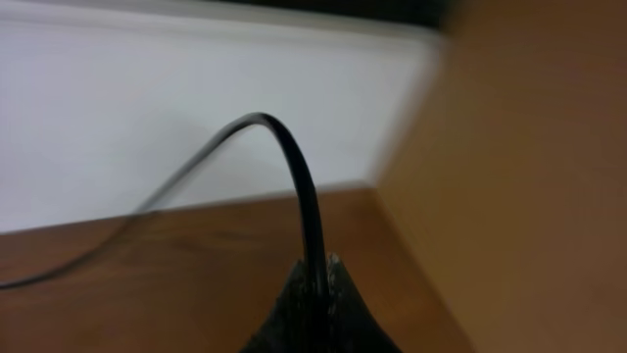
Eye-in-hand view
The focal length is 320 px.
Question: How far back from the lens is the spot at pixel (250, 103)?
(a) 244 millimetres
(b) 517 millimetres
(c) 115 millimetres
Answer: b

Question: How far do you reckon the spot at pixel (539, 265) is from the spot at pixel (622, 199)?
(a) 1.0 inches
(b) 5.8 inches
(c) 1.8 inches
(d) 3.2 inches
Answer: b

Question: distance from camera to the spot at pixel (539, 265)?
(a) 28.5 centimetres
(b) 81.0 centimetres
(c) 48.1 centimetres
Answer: c

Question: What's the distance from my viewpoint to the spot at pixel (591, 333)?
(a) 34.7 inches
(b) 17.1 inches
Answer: b

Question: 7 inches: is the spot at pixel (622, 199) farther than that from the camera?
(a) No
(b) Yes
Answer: b

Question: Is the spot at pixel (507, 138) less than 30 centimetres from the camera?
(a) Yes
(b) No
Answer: b

